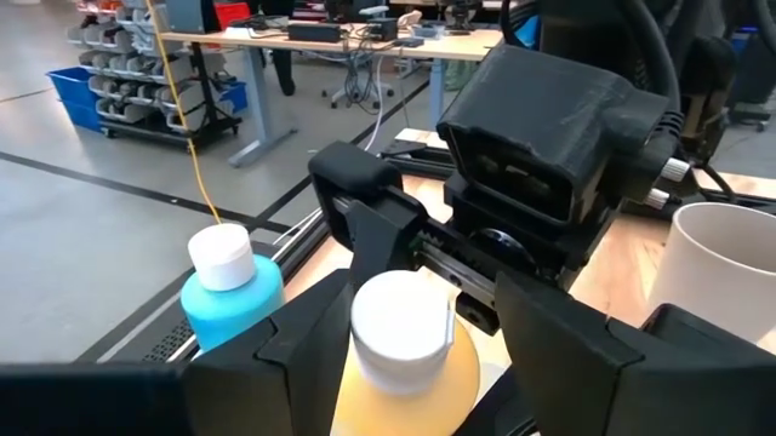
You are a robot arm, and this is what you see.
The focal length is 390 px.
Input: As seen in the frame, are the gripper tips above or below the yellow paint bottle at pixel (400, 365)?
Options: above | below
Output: above
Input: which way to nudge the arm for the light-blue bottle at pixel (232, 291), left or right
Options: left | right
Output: left
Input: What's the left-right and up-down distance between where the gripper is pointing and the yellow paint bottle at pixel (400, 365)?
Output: Left by 0.8 cm, down by 1.0 cm
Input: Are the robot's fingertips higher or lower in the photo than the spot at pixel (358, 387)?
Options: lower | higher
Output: higher
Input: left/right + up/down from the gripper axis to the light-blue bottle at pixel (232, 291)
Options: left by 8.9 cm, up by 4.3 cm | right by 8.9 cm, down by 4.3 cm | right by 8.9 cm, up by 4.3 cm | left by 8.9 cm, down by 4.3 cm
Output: left by 8.9 cm, down by 4.3 cm
